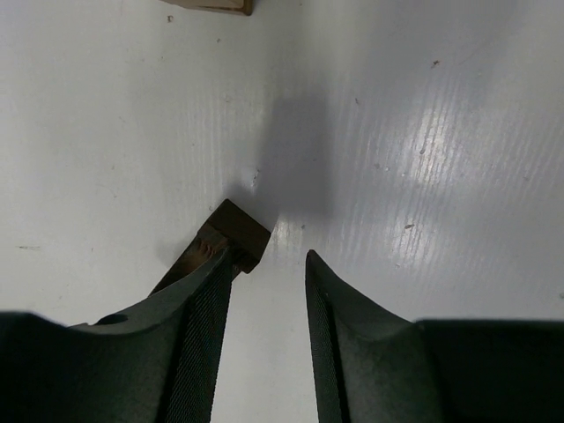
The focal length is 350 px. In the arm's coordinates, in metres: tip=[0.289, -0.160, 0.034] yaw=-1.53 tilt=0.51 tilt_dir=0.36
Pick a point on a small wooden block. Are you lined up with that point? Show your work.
Small wooden block: at (237, 231)
Where the gripper would land: (279, 226)
Gap right in the picture ≈ -0.018 m
Gap up in the picture ≈ 0.004 m
Picture right, in the arm's axes = (cos(yaw), sin(yaw)) = (cos(-1.53), sin(-1.53)) = (0.041, -0.999)
Picture up, in the arm's axes = (-sin(yaw), cos(yaw)) = (0.999, 0.041)
Move = gap right × picture right + gap up × picture up = -0.018 × (0.041, -0.999) + 0.004 × (0.999, 0.041) = (0.003, 0.018) m
Goal = tip + move = (0.289, -0.160) + (0.003, 0.018) = (0.292, -0.142) m
Length of the move = √(0.003² + 0.018²) = 0.018 m
Lined up (within 0.02 m)? 0.018 < 0.02, so yes
